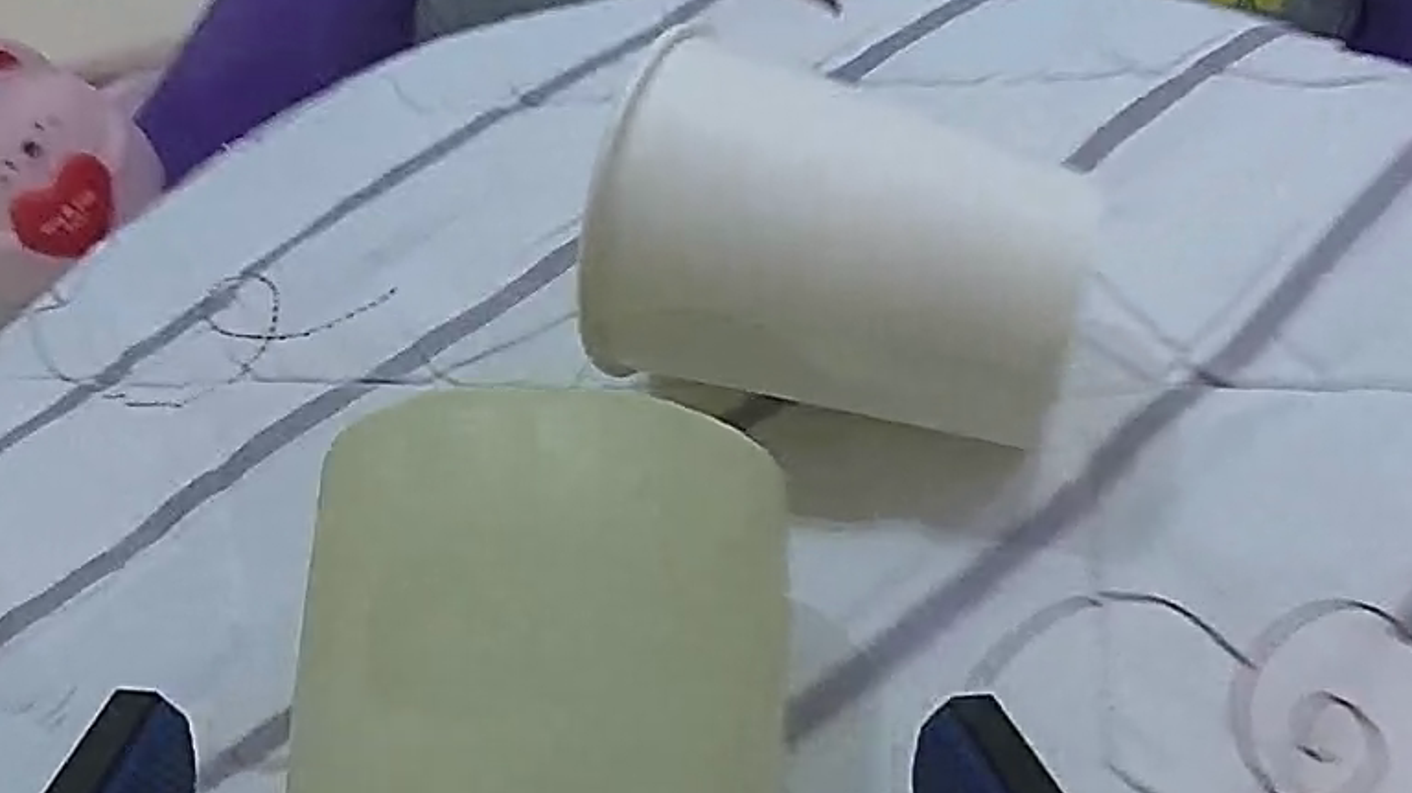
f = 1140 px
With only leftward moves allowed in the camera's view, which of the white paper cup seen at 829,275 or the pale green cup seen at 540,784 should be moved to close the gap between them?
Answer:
the white paper cup
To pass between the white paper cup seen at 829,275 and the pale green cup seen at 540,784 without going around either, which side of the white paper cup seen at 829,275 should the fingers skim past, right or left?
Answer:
left
